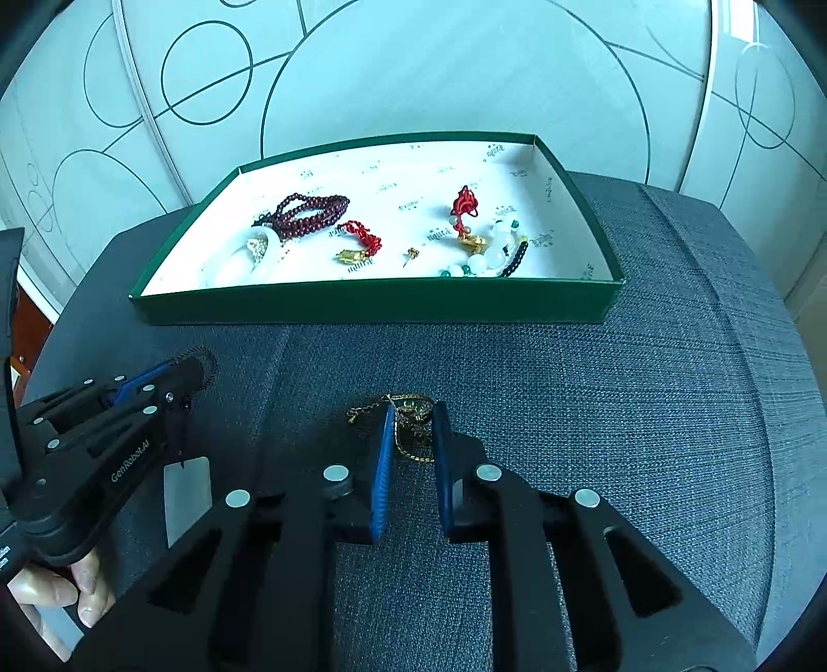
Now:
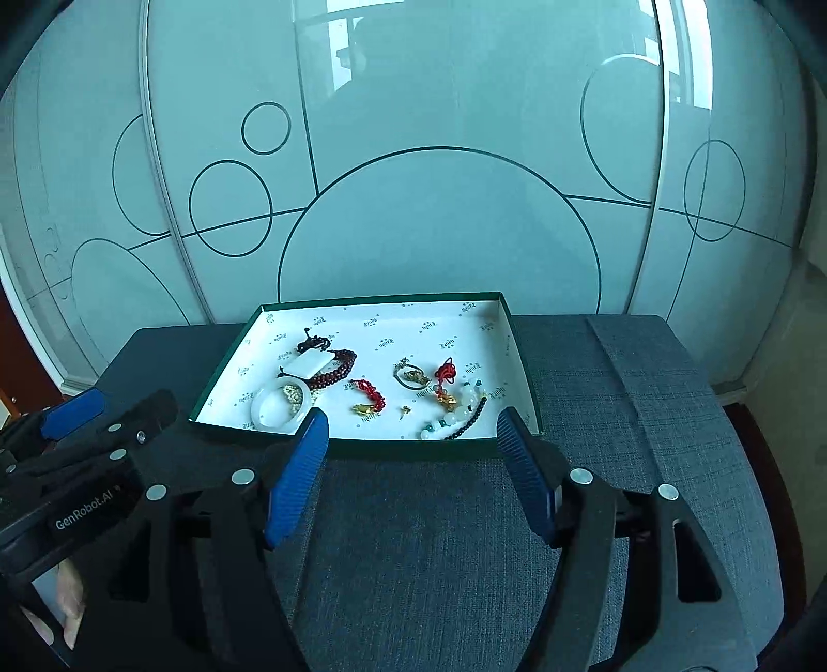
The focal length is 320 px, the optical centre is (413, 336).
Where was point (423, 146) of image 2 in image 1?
out of view
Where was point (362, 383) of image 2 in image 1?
[352, 225]
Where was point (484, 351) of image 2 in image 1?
[519, 197]
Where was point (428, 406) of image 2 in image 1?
[444, 250]
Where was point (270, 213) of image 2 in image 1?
[250, 65]
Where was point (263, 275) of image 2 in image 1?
[244, 137]
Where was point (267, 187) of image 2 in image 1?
[246, 38]
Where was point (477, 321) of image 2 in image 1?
[506, 167]
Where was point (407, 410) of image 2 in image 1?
[413, 253]
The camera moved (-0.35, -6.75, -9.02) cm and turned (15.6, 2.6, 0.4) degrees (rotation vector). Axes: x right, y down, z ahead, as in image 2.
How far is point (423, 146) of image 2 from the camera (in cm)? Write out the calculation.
In image 1: out of view, so can't triangulate
Estimated depth ≈ 32.1 cm
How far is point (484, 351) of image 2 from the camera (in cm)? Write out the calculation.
In image 1: (519, 197)
Lens distortion: too large to triangulate
Estimated depth ≈ 36.0 cm
